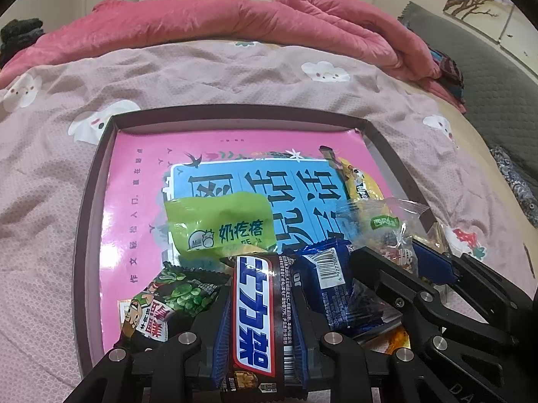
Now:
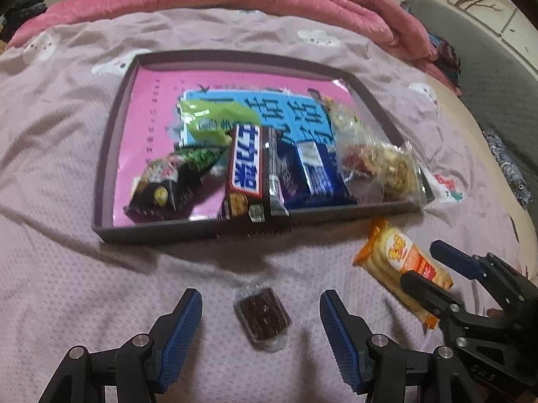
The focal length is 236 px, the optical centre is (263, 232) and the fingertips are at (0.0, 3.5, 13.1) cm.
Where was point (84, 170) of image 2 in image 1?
[63, 287]
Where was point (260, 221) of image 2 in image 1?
[272, 392]
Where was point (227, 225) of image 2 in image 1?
[233, 396]
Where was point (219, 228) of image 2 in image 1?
[223, 399]
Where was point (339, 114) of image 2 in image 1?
[358, 185]
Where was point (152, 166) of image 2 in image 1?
[136, 306]
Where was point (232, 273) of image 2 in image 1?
out of view
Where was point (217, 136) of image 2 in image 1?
[214, 255]
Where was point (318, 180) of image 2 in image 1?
[338, 307]
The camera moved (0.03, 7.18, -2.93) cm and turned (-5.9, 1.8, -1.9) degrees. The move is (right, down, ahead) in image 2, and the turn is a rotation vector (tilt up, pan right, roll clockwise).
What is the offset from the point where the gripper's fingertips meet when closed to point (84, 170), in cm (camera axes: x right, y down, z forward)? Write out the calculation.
Same point in image 1: (63, 287)
Lens distortion: too large to triangulate
Depth by eye: about 14.6 cm
Right of the camera: about -14.5 cm
Down from the camera: about -5.0 cm
Offset = (right, down, depth) - fingertips = (-14.5, -5.0, 14.6) - (0.0, 3.5, 13.1) = (-14.5, -8.5, 1.5) cm
Would the fingertips close on that exact spot? no
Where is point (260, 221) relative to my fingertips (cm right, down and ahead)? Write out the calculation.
Same point in image 1: (272, 392)
Lens distortion: too large to triangulate
Depth by eye: about 13.1 cm
Right of the camera = (x - centre x) * depth / focal length = (260 - 263) * 13.1 / 236 = -0.2 cm
Down from the camera = (y - centre y) * depth / focal length = (221 - 232) * 13.1 / 236 = -0.6 cm
Offset = (right, down, depth) - fingertips = (-0.2, -0.6, 13.1) - (0.0, 3.5, 13.1) = (-0.2, -4.1, 0.0) cm
Would the fingertips close on that exact spot? no
